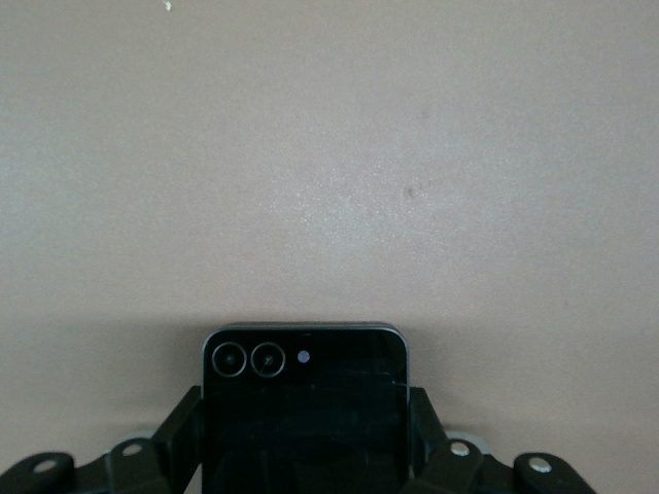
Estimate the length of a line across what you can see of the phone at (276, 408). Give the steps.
Real size ≈ 6.8 cm
Opposite edges: (204, 408), (408, 408)
Apparent size = 408 - 204 = 204 px
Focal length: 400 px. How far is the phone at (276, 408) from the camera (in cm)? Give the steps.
Depth = focal length * real size / apparent size = 400 * 6.8 / 204 = 13.3 cm
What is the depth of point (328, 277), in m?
0.15
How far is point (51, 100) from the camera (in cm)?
15.5
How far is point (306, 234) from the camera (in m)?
0.15
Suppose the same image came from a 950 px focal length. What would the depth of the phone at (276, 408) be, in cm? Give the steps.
Depth = focal length * real size / apparent size = 950 * 6.8 / 204 = 31.7 cm
